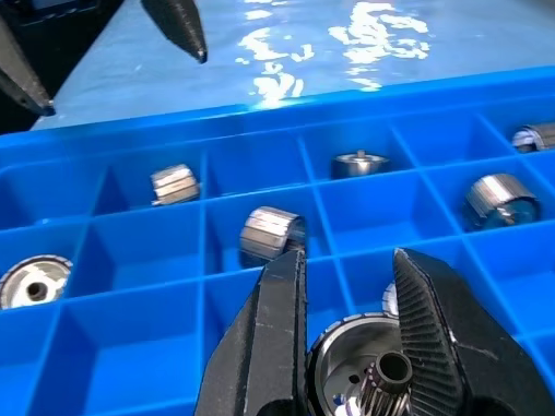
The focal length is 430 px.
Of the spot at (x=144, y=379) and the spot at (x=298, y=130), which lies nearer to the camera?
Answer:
the spot at (x=144, y=379)
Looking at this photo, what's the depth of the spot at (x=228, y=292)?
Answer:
171mm
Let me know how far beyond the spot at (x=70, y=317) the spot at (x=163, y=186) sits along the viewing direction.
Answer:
53mm
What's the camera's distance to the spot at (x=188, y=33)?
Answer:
157mm
